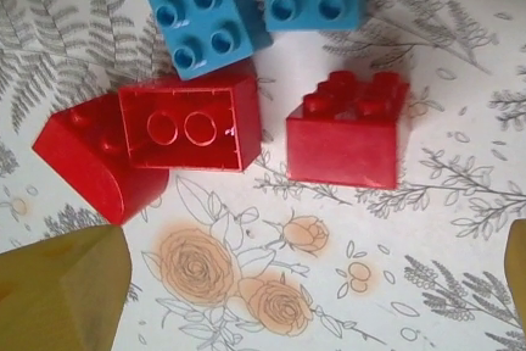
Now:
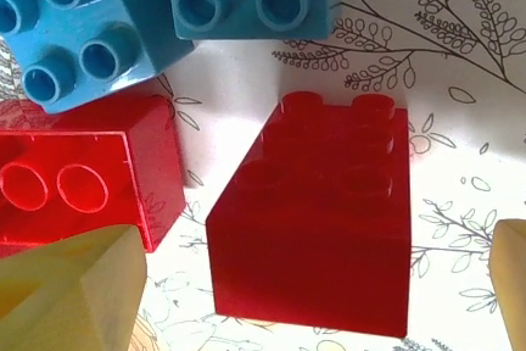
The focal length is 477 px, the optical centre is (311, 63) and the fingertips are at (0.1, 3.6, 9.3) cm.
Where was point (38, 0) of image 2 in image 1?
[185, 8]
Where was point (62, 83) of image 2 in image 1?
[196, 57]
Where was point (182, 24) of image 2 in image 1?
[271, 20]
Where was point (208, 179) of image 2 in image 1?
[277, 136]
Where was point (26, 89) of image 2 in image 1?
[173, 62]
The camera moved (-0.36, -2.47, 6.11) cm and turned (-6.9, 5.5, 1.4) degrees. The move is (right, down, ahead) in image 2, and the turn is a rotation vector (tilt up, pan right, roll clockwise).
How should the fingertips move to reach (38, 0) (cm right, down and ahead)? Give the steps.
Match in image 1: (185, 8)
Lens distortion: small
With the camera's turn undone = (185, 8) rotated by (6.9, -5.5, -1.4) degrees = (129, -50)
Disparity in x = 129 - 38 = 91 px
Pixels from centre = 129 - 311 = -182 px
Depth = (focal length × move right - pixels from centre × move ahead) / disparity = (477 × (-0.36) - (-182) × 6.11) / 91 = (-171.72 - (-1112.02)) / 91 = 940.3 / 91 = 10.3 cm
Right of the camera = (x - centre x) × depth / focal length = (38 - 311) × 10.3 / 477 = -5.9 cm
Down from the camera = (y - centre y) × depth / focal length = (0 - 63) × 10.3 / 477 = -1.4 cm
Offset = (right, down, depth) - fingertips = (-5.9, -1.4, 10.3) - (0.1, 3.6, 9.3) = (-6.0, -5.0, 1.0) cm
Between the fingers? no
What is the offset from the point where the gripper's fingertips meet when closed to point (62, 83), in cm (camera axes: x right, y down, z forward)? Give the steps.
Match in image 1: (196, 57)
Lens distortion: small
With the camera's turn undone = (196, 57) rotated by (6.9, -5.5, -1.4) degrees = (144, 2)
Disparity in x = 144 - 62 = 82 px
Pixels from centre = 144 - 311 = -167 px
Depth = (focal length × move right - pixels from centre × move ahead) / disparity = (477 × (-0.36) - (-167) × 6.11) / 82 = (-171.72 - (-1020.37)) / 82 = 848.65 / 82 = 10.3 cm
Right of the camera = (x - centre x) × depth / focal length = (62 - 311) × 10.3 / 477 = -5.4 cm
Down from the camera = (y - centre y) × depth / focal length = (83 - 63) × 10.3 / 477 = 0.4 cm
Offset = (right, down, depth) - fingertips = (-5.4, 0.4, 10.3) - (0.1, 3.6, 9.3) = (-5.5, -3.2, 1.0) cm
Between the fingers? no
